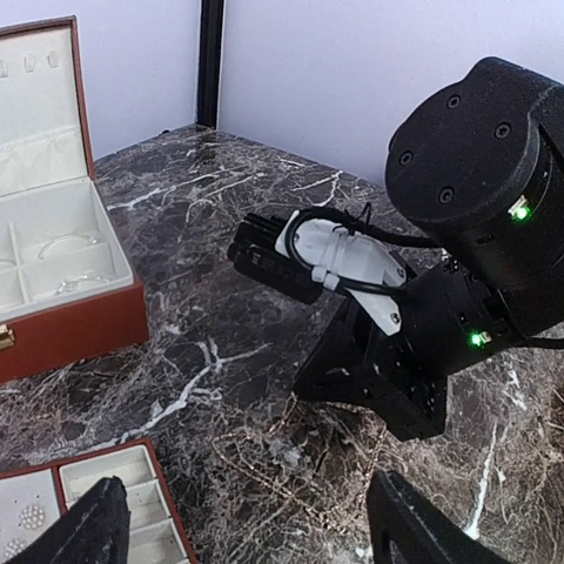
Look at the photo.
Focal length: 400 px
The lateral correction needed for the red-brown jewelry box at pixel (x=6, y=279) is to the left.
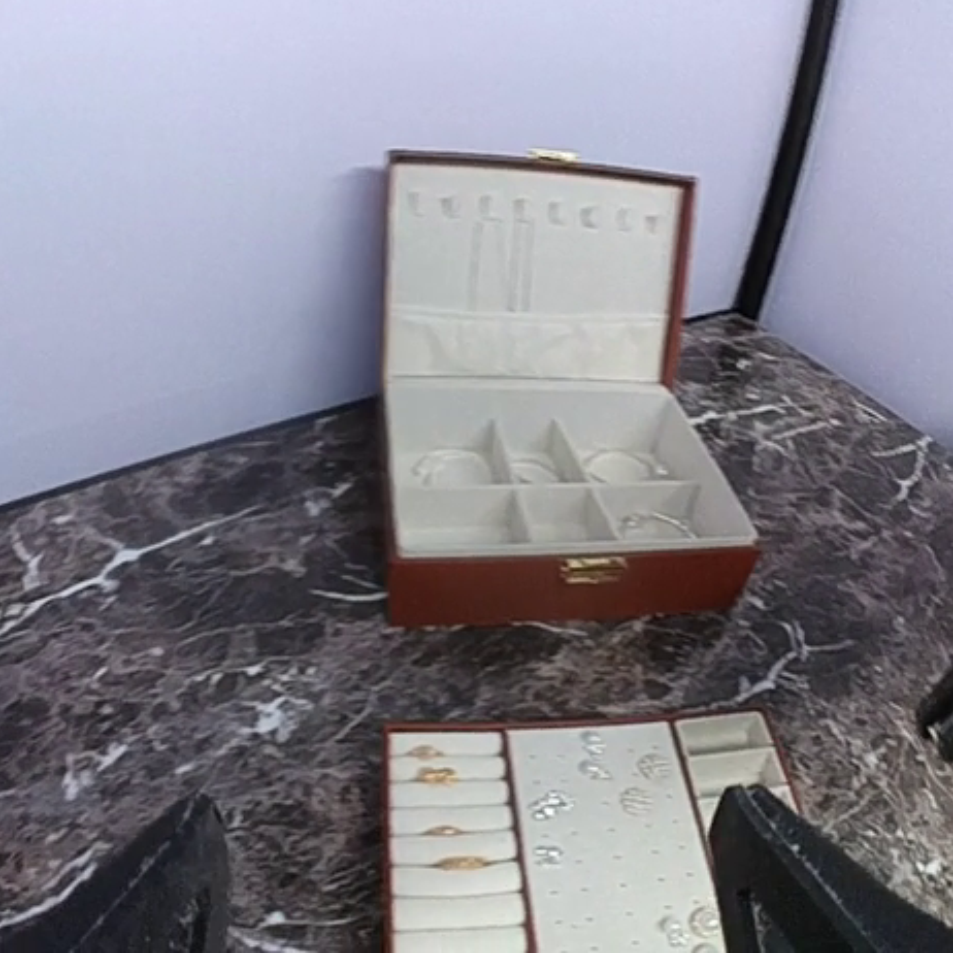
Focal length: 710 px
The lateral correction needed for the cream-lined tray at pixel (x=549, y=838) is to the right.
